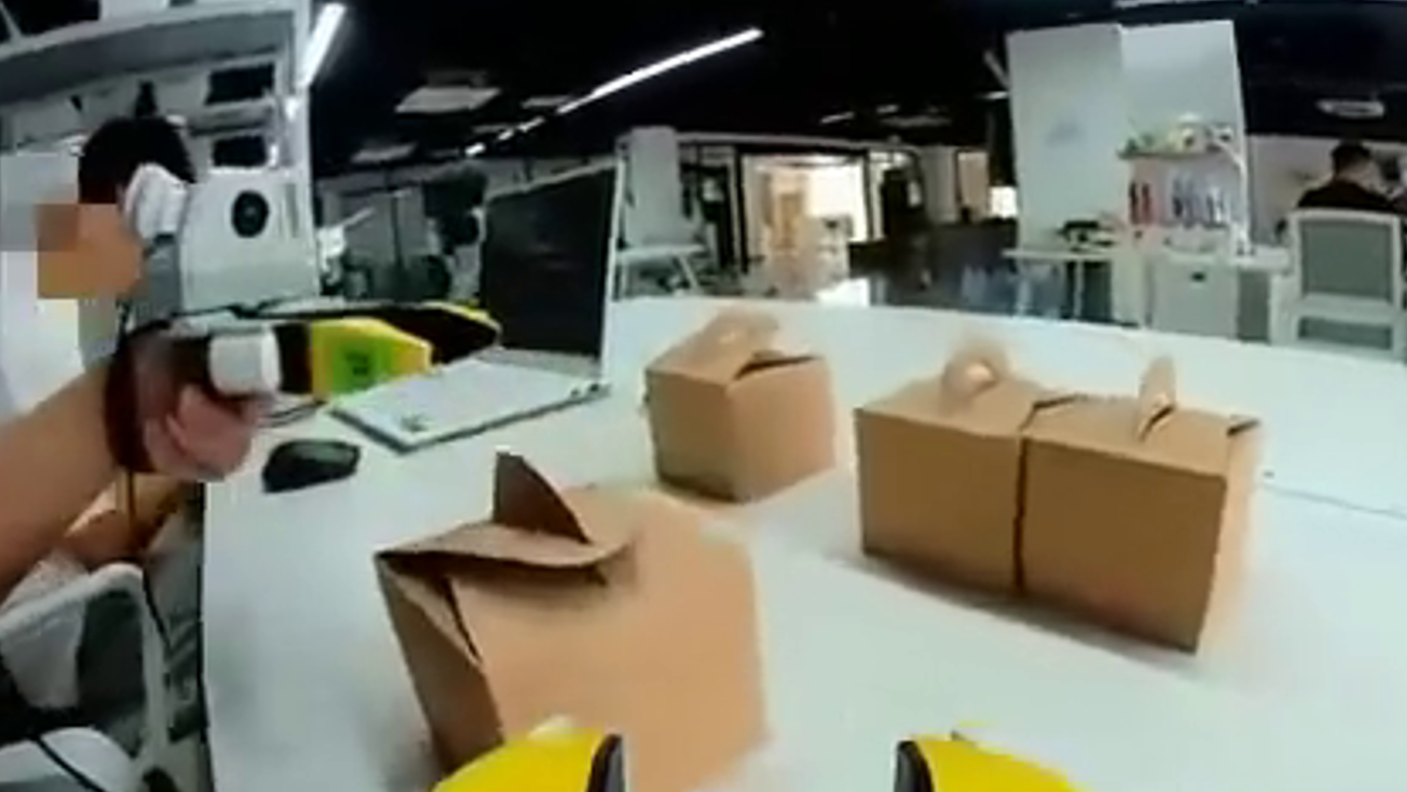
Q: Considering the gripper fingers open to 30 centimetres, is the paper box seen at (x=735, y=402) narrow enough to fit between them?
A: yes
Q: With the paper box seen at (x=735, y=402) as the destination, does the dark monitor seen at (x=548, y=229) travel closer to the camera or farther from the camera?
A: closer
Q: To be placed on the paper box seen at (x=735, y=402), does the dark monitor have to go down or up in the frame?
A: down
